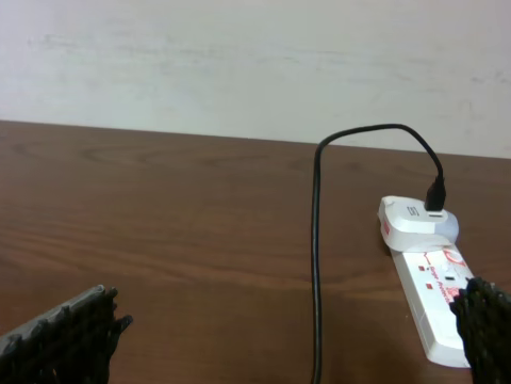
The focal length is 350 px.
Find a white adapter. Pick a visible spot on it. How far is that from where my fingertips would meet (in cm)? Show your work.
Where the fingertips would meet: pixel (278, 317), depth ~ 9.5 cm
White adapter: pixel (421, 233), depth ~ 33.1 cm
Forward = object depth - fingertip depth = 33.1 - 9.5 = 23.6 cm
Right of the fingertips ~ 13.6 cm
Down from the fingertips ~ 0.6 cm
Distance = sqrt(forward**2 + right**2 + down**2) = sqrt(23.6**2 + 13.6**2 + 0.6**2) = 27.2 cm
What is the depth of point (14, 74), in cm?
58.8
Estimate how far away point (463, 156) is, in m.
0.593
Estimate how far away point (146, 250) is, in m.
0.358
